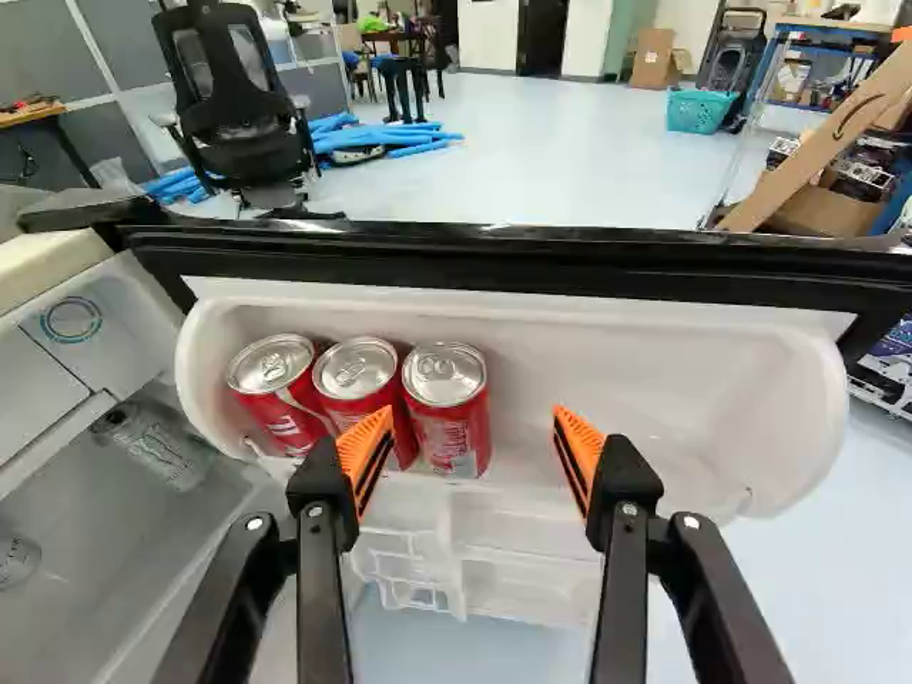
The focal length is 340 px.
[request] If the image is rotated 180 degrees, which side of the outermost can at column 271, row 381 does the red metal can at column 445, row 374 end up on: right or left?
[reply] left
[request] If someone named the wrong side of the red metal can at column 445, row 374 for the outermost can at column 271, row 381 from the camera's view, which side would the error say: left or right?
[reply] right
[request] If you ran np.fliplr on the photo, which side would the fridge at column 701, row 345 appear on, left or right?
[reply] left
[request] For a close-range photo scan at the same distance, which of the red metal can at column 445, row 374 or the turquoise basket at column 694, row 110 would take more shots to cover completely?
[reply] the turquoise basket
